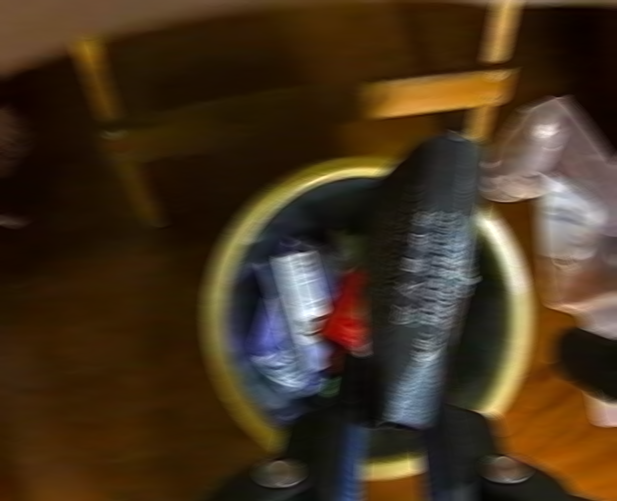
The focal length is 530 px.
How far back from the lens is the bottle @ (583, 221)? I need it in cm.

Approx. 19.3 cm

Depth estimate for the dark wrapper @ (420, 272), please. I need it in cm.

Approx. 11.0 cm

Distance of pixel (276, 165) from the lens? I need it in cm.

Approx. 68.4 cm

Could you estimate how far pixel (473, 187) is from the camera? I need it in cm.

Approx. 11.6 cm

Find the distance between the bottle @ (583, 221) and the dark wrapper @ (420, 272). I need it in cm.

Approx. 12.2 cm

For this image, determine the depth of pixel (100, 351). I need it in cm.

Approx. 63.8 cm

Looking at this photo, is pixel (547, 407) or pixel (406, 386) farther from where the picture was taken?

Pixel (547, 407)

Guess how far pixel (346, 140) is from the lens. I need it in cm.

Approx. 69.0 cm

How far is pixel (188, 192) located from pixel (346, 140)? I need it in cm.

Approx. 22.0 cm

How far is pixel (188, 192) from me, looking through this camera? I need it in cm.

Approx. 67.5 cm

